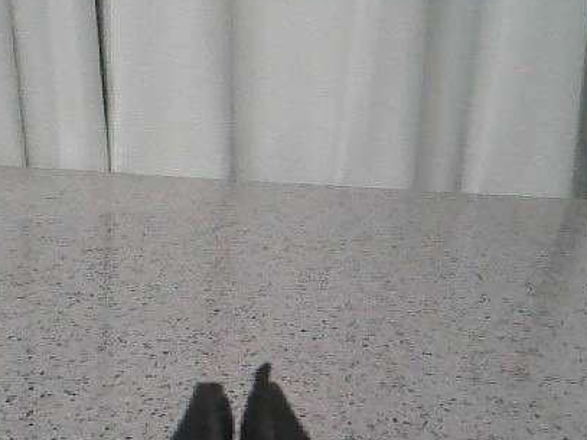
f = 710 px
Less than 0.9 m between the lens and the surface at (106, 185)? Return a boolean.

true

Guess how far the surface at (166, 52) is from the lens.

0.579 m

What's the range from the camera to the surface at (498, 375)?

0.337 m

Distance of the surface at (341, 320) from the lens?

0.376 m

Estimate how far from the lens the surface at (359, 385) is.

0.318 m

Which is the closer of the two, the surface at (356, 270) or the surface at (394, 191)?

the surface at (356, 270)

